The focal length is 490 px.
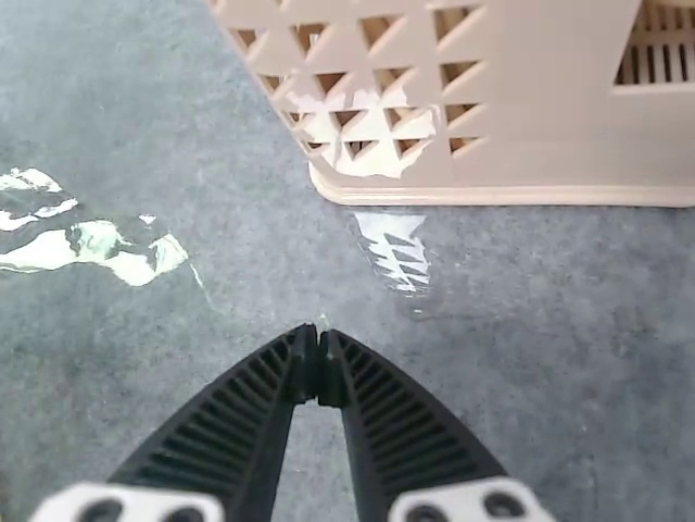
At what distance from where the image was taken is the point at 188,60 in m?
0.241

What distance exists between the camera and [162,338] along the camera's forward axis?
0.625 feet

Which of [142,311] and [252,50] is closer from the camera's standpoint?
[252,50]

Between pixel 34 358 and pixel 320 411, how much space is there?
126 mm

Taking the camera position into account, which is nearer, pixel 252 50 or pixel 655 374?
pixel 252 50

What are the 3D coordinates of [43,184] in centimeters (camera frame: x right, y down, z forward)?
(-15.1, -3.7, 23.5)

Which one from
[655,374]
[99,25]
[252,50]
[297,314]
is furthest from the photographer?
[99,25]

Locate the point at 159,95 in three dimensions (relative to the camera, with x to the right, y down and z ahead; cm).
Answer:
(-9.6, -8.0, 23.8)

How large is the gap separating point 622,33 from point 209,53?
0.196 meters

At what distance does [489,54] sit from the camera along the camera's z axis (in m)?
0.111

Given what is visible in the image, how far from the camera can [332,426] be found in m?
0.164

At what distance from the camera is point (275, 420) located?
9.7 centimetres

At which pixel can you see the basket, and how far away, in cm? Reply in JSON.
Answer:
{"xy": [521, 98], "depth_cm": 12.3}

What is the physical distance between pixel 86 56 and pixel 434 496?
0.932ft

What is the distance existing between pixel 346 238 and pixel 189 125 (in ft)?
0.325

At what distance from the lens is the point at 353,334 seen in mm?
173

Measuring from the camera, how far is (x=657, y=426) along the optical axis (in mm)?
141

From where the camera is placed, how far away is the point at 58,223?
224mm
